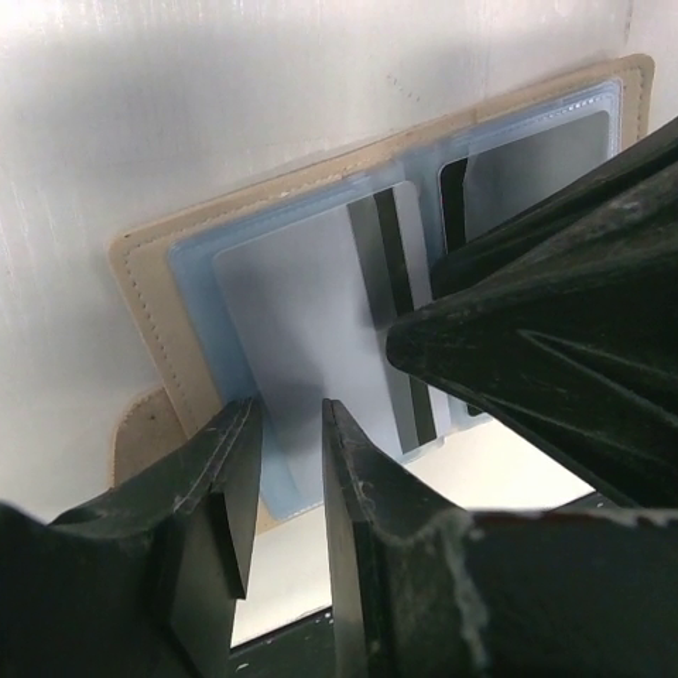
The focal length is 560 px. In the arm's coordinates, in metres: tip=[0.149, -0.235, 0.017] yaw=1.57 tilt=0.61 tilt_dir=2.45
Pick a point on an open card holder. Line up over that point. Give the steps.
Open card holder: pixel (141, 283)
Where the gripper would land: (282, 394)
Error right in the picture ≈ -0.034 m
Error up in the picture ≈ 0.036 m
Picture right, in the arm's axes = (cos(yaw), sin(yaw)) = (cos(1.57), sin(1.57)) = (0.001, 1.000)
Picture up, in the arm's axes = (-sin(yaw), cos(yaw)) = (-1.000, 0.001)
Move = error right · picture right + error up · picture up = -0.034 · (0.001, 1.000) + 0.036 · (-1.000, 0.001) = (-0.036, -0.034) m
Target = tip + move = (0.149, -0.235) + (-0.036, -0.034) = (0.113, -0.269) m
Distance to move = √((-0.036)² + (-0.034)²) = 0.050 m
Lined up already (within 0.02 m)? 0.050 ≥ 0.02, so no
